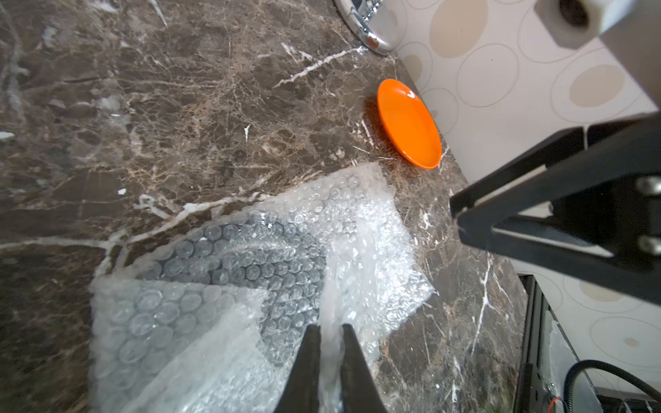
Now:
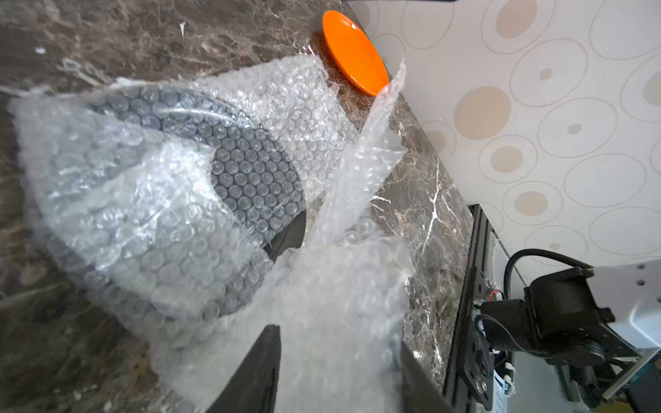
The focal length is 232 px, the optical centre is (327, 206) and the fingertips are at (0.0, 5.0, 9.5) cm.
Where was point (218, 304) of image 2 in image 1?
out of view
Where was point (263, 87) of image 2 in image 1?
[321, 205]
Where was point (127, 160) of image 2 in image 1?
[185, 331]
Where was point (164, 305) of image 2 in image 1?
out of view
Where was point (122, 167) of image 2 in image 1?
[179, 340]
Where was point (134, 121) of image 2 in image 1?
[196, 277]
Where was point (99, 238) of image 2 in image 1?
out of view
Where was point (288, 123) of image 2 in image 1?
[341, 237]
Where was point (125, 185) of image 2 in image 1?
[180, 370]
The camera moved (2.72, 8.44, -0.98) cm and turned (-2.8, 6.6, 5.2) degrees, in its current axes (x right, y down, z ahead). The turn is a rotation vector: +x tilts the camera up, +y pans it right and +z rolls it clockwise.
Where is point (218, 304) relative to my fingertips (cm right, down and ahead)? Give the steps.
In image 1: out of view, so can't triangulate
Depth ~ 13.3 cm
Right of the camera ~ -6.3 cm
Down from the camera ~ 5.3 cm
From the fingertips = (right, down, depth) - fingertips = (-6.3, 5.3, 13.3) - (0.0, 5.0, 9.5) = (-6.3, 0.3, 3.8) cm
Is that point where the fingertips would close? no
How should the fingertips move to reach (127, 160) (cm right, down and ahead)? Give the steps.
In image 1: (185, 331)
Lens distortion: small
Corrected for the turn = (185, 331) rotated by (2.8, -6.6, -5.2) degrees = (163, 340)
Parallax in y = 340 - 160 = 180 px
Pixels from centre = 340 - 206 = 134 px
Depth = (focal length * move down - pixels from centre * move ahead) / parallax = (232 * 8.44 - 134 * (-0.98)) / 180 = (1958.08 - (-131.32)) / 180 = 2089.4 / 180 = 11.6 cm
Right of the camera ~ -10.0 cm
Down from the camera ~ -2.1 cm
From the fingertips = (right, down, depth) - fingertips = (-10.0, -2.1, 11.6) - (0.0, 5.0, 9.5) = (-10.0, -7.1, 2.1) cm
Is that point where the fingertips would close? no
